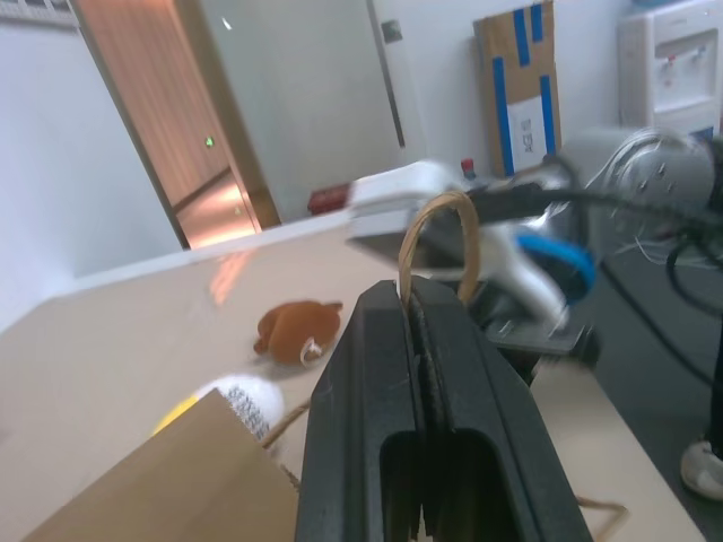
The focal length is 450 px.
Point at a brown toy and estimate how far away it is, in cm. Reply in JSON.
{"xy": [297, 330], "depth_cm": 39.8}
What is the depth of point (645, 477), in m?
0.223
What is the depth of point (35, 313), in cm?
78.9
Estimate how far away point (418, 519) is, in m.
0.066
